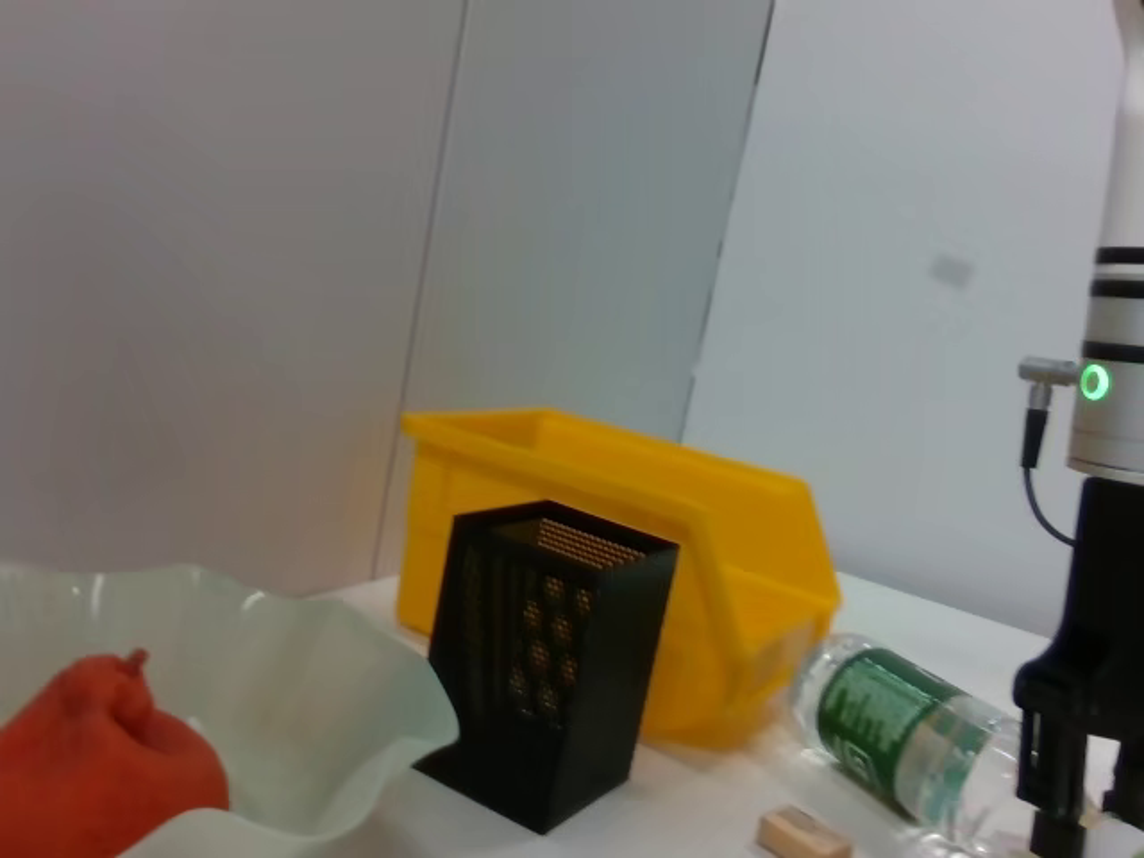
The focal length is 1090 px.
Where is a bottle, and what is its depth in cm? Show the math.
Position in the image: (926, 746)
Edge pixels: (885, 802), (956, 688)
Size in the image = sqrt((956 - 885)^2 + (802 - 688)^2) = 134 px
True size: about 6.0 cm
Distance = focal length * true size / size in the image = 1090 * 6.0 / 134 = 48.8 cm
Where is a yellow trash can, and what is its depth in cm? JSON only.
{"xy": [753, 603], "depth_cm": 61.4}
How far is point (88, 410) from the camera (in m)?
0.489
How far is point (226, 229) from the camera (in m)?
0.525
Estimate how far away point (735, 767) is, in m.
0.513
